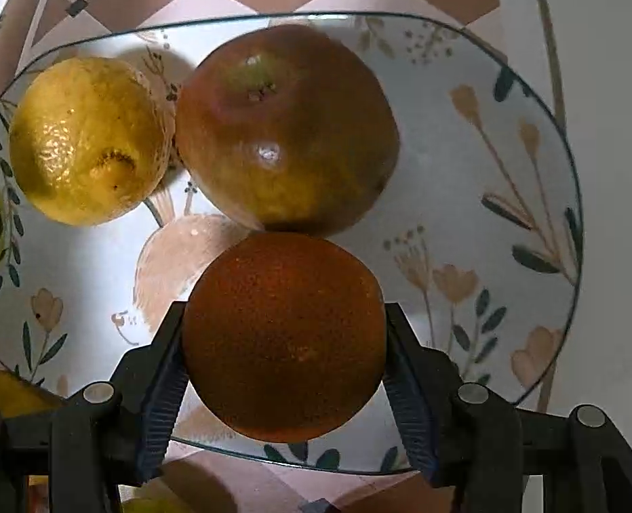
[request] Distance of the point at (625, 45) relative to the point at (394, 89)? Report lengths in millimeters. Just the number.
[reply] 120
[request] Distance of the point at (319, 52) relative to the point at (350, 53)? Report lengths in millimeters. Just the number.
[reply] 11
[request] Distance of the point at (106, 20) relative to the point at (348, 72)? Report lengths in millimeters. Just the number.
[reply] 162
[request] What depth does the camera see the point at (348, 72) at? Report lengths in millimeters. Just the number.
[reply] 99
[request] Work out which of the point at (625, 45) and the point at (350, 53) is closer to the camera.
[reply] point at (350, 53)
